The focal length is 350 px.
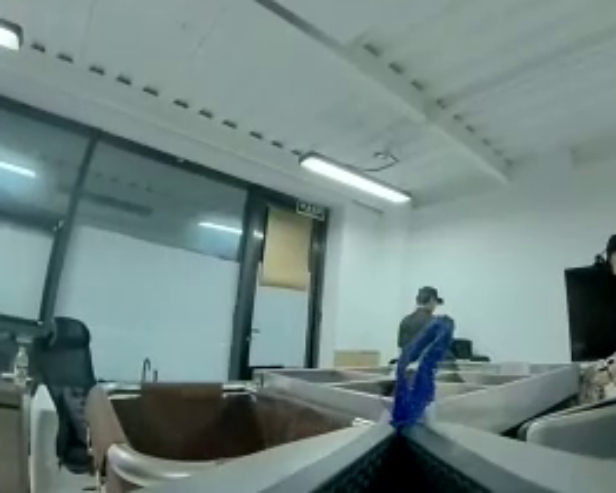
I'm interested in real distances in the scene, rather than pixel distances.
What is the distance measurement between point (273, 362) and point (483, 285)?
2.258 m

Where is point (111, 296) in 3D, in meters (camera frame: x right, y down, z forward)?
(-1.632, 0.406, 2.908)

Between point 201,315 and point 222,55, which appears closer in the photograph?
point 222,55

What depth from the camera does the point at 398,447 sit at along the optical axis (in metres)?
0.098

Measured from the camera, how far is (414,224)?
4052mm

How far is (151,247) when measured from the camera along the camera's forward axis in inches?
124.33

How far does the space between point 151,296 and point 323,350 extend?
5.901 ft

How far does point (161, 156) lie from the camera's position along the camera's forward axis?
3282 millimetres

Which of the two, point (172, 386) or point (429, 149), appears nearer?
point (172, 386)

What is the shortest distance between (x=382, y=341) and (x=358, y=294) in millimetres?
630

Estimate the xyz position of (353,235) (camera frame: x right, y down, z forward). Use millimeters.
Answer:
(511, -121, 4014)

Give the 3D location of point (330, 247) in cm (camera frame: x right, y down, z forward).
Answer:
(24.6, 1.3, 403.9)

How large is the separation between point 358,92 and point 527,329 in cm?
252.1

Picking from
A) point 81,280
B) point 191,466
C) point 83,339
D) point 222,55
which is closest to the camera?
point 191,466

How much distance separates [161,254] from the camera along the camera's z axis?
3.201 meters

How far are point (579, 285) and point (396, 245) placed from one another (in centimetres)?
222.7

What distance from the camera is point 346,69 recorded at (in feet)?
6.858

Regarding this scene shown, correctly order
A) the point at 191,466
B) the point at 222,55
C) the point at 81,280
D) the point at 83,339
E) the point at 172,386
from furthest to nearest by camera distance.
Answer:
the point at 81,280, the point at 222,55, the point at 83,339, the point at 172,386, the point at 191,466

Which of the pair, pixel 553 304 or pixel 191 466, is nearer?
pixel 191 466

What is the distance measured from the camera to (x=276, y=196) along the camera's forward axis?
12.745 feet

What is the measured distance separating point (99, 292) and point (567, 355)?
3918 millimetres

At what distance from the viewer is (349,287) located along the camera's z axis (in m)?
3.868

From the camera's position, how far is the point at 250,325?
11.578 ft
